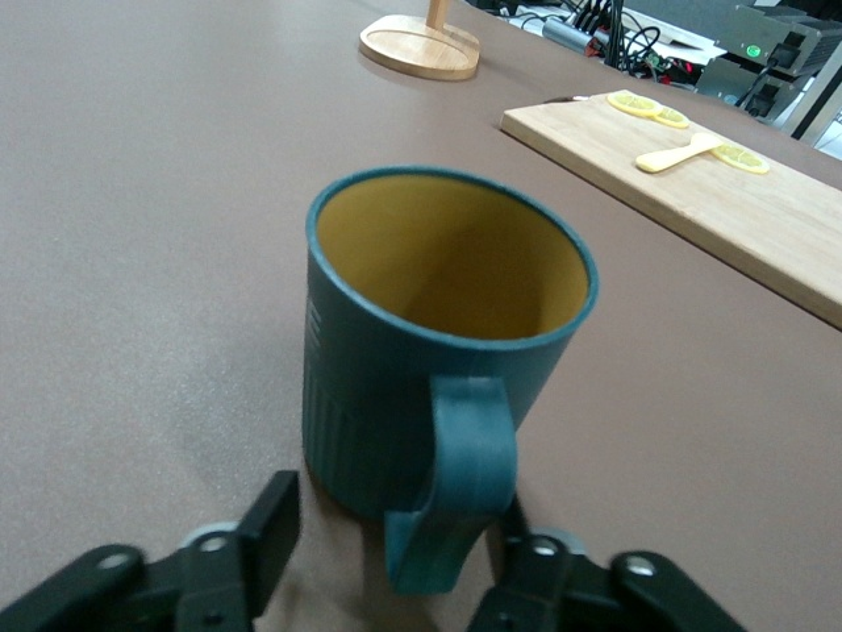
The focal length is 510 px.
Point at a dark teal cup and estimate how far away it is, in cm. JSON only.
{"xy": [451, 290], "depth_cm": 19.8}
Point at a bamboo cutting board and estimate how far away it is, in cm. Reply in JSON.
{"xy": [772, 224], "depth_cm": 40.3}
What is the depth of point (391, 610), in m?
0.158
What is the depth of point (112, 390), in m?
0.193
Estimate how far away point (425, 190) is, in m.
0.171
